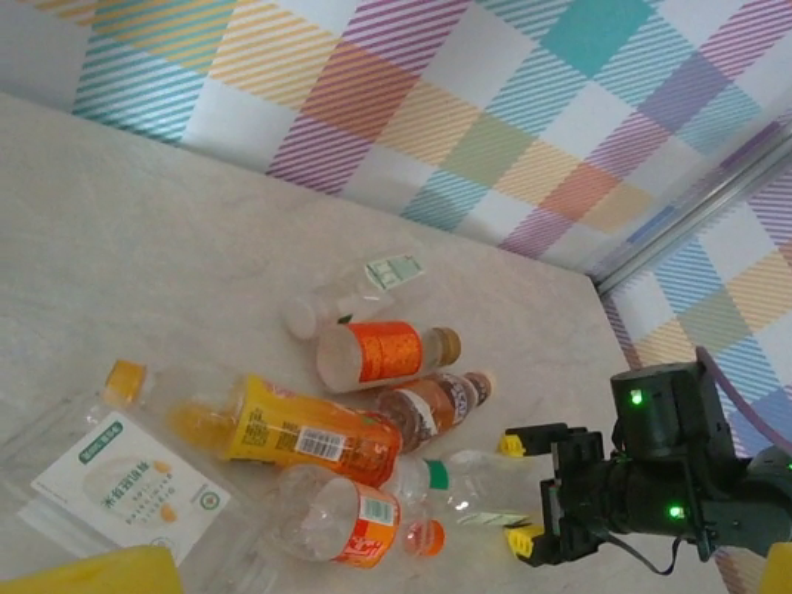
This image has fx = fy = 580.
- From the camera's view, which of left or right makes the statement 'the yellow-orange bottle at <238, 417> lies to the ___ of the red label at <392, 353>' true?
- left
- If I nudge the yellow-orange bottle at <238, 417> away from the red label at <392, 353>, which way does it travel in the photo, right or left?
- left
